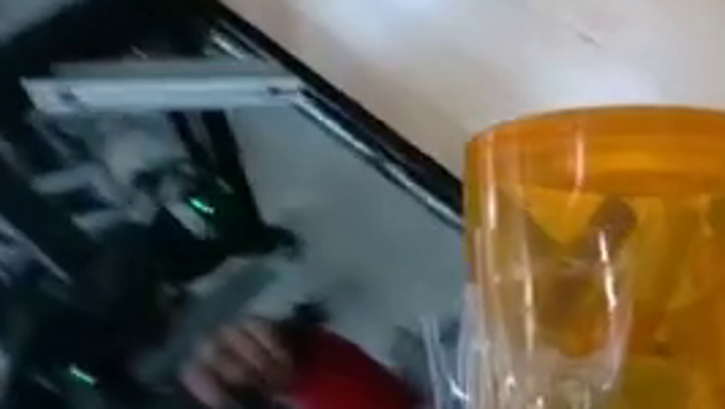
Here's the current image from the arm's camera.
what depth is the surface at 23,295 at
Measure in centimetres. A rough figure will do. Answer in JSON.
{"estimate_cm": 71}
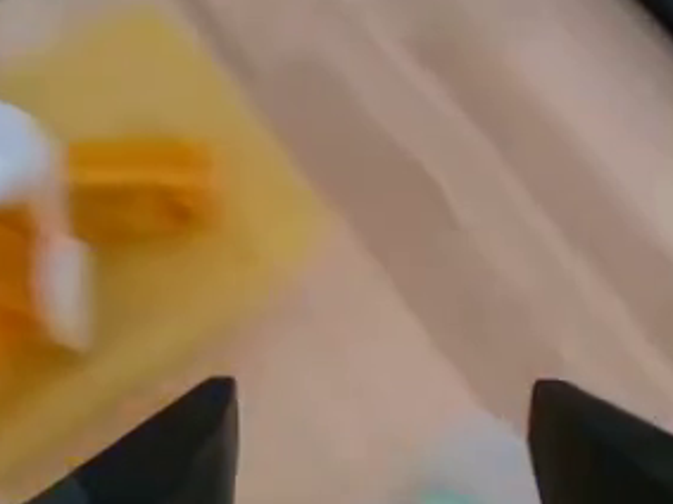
what depth is the surface at 405,300 at
Measure in centimetres. A rough figure will do. Answer in JSON.
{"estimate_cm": 36}
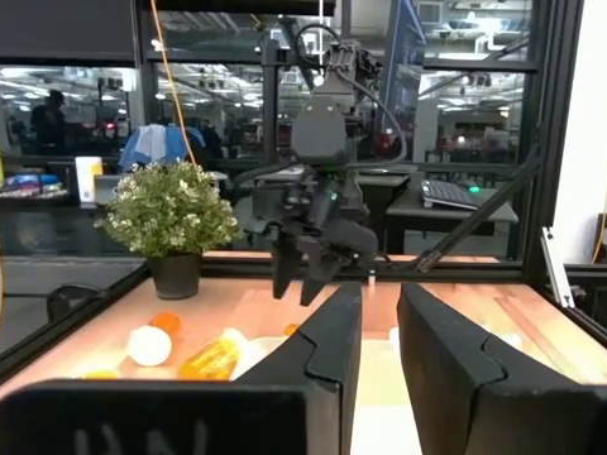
what depth is the surface at 596,49 at
Measure in centimetres. A rough figure will do. Answer in JSON.
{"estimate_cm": 278}
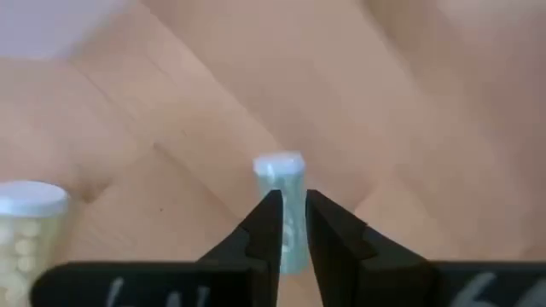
what depth is the surface at 338,74 at
Measure in centimetres. A rough figure will do. Answer in JSON.
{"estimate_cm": 17}
